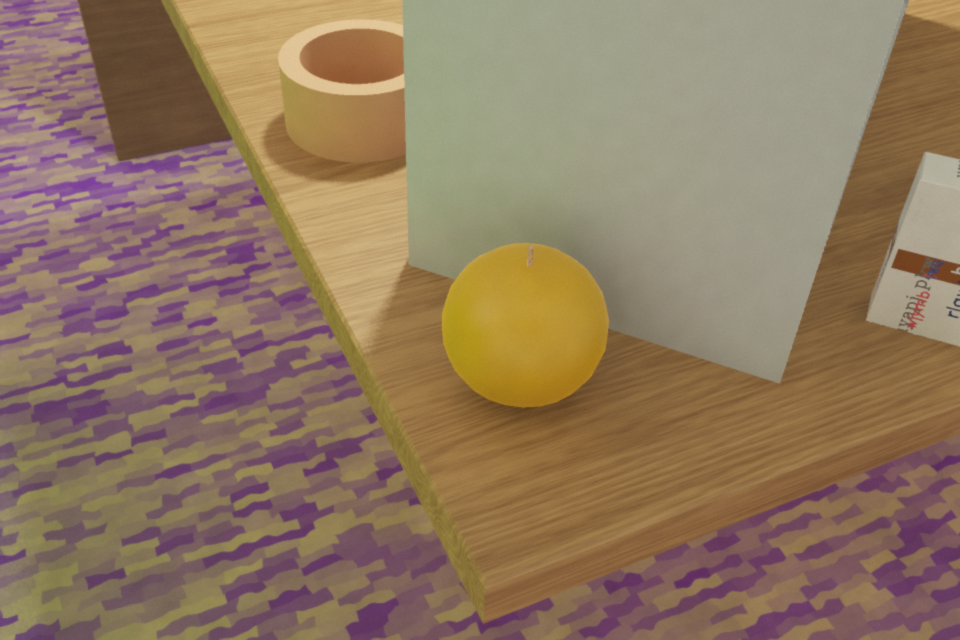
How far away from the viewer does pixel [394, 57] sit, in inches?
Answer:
26.9 inches
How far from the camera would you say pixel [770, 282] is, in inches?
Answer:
18.5 inches
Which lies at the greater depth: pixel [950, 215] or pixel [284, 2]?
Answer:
Pixel [284, 2]
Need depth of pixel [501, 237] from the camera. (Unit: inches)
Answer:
20.6 inches
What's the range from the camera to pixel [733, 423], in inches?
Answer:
19.0 inches
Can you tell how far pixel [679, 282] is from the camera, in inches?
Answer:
19.4 inches
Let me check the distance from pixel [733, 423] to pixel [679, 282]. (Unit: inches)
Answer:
2.9 inches
